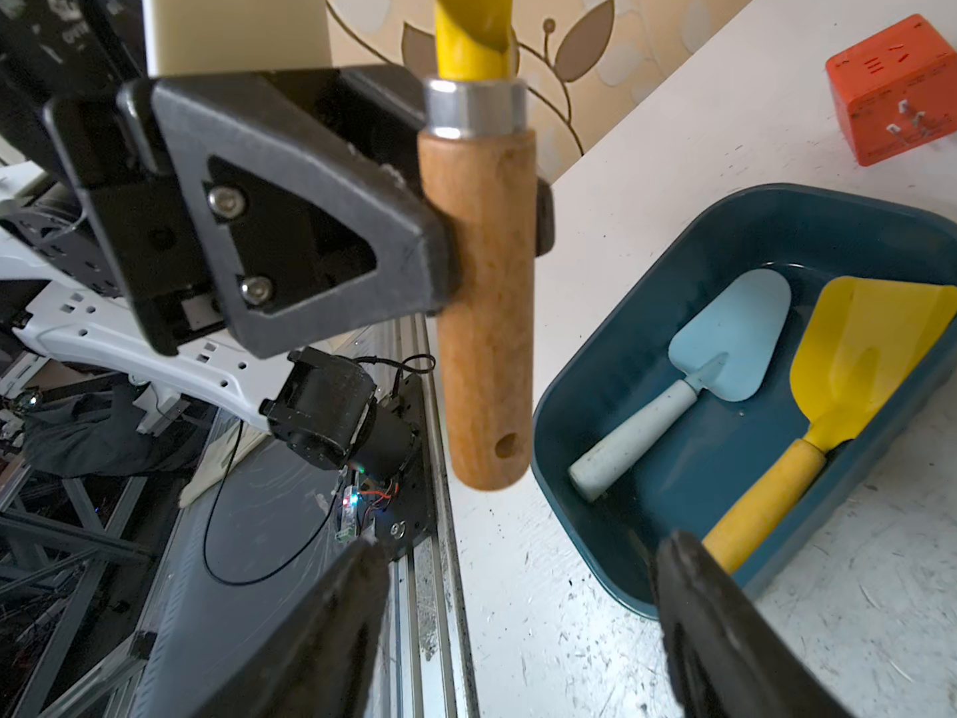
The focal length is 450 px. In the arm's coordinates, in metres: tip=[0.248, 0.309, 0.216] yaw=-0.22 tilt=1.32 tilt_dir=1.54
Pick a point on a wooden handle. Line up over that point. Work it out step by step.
Wooden handle: pixel (476, 175)
Spot straight below the gripper: (770, 695)
Gap right in the image ≈ 0.032 m, after correcting for the viewing angle (in raw pixels, the point is left of the landing spot)
Gap up in the image ≈ 0.039 m
Image right, in the arm's axes = (cos(yaw), sin(yaw)) = (cos(-0.22), sin(-0.22)) = (0.976, -0.218)
Image up, in the arm's axes = (-sin(yaw), cos(yaw)) = (0.218, 0.976)
Move = gap right × image right + gap up × image up = 0.032 × (0.976, -0.218) + 0.039 × (0.218, 0.976) = (0.040, 0.031) m
Target = tip + move = (0.248, 0.309) + (0.040, 0.031) = (0.288, 0.340) m
Length of the move = √(0.040² + 0.031²) = 0.051 m
Lined up to begin with (within 0.02 m)? 0.051 ≥ 0.02, so no
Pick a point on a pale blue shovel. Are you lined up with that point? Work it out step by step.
Pale blue shovel: pixel (724, 344)
Spot straight below the gripper: (770, 695)
Gap right in the image ≈ 0.041 m, after correcting for the viewing angle (in raw pixels, the point is left of the landing spot)
Gap up in the image ≈ 0.172 m
Image right, in the arm's axes = (cos(yaw), sin(yaw)) = (cos(-0.22), sin(-0.22)) = (0.976, -0.218)
Image up, in the arm's axes = (-sin(yaw), cos(yaw)) = (0.218, 0.976)
Move = gap right × image right + gap up × image up = 0.041 × (0.976, -0.218) + 0.172 × (0.218, 0.976) = (0.078, 0.159) m
Target = tip + move = (0.248, 0.309) + (0.078, 0.159) = (0.326, 0.468) m
Length of the move = √(0.078² + 0.159²) = 0.177 m
Lined up (within 0.02 m)? 0.177 ≥ 0.02, so no
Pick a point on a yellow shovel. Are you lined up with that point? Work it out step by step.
Yellow shovel: pixel (876, 325)
Spot straight below the gripper: (770, 695)
Gap right in the image ≈ 0.113 m
Gap up in the image ≈ 0.131 m
Image right, in the arm's axes = (cos(yaw), sin(yaw)) = (cos(-0.22), sin(-0.22)) = (0.976, -0.218)
Image up, in the arm's axes = (-sin(yaw), cos(yaw)) = (0.218, 0.976)
Move = gap right × image right + gap up × image up = 0.113 × (0.976, -0.218) + 0.131 × (0.218, 0.976) = (0.139, 0.103) m
Target = tip + move = (0.248, 0.309) + (0.139, 0.103) = (0.387, 0.412) m
Length of the move = √(0.139² + 0.103²) = 0.173 m
Lined up (within 0.02 m)? 0.173 ≥ 0.02, so no
